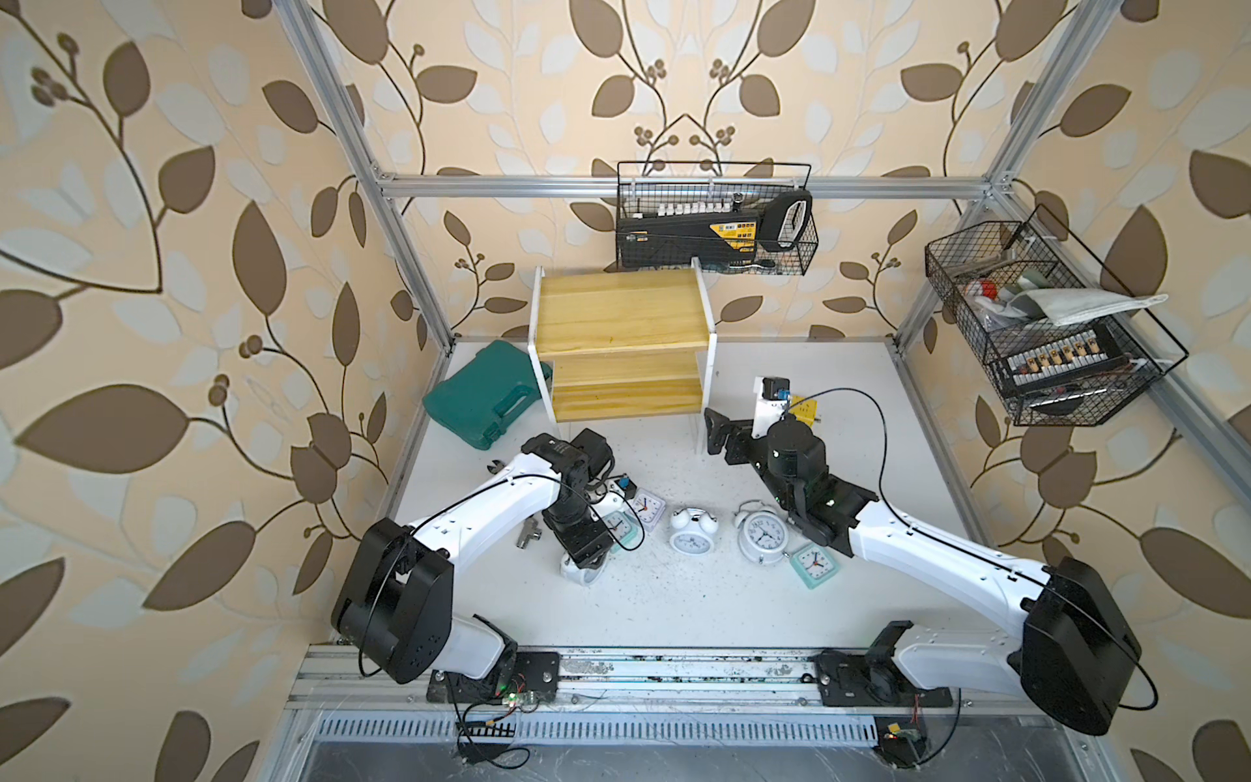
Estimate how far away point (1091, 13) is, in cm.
71.2
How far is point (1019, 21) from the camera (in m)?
0.745
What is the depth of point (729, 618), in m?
0.828
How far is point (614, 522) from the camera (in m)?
0.900
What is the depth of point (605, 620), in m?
0.828
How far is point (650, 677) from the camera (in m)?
0.765
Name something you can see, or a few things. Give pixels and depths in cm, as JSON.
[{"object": "black handled tool", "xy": [776, 208], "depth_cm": 84.1}, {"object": "paint tube set box", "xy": [1081, 353], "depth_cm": 66.8}, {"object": "black yellow box", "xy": [666, 239], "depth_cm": 84.6}, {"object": "white paper booklet", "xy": [1061, 307], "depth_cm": 64.7}]
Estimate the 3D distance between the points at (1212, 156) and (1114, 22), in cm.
29.4
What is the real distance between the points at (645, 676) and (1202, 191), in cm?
100.5
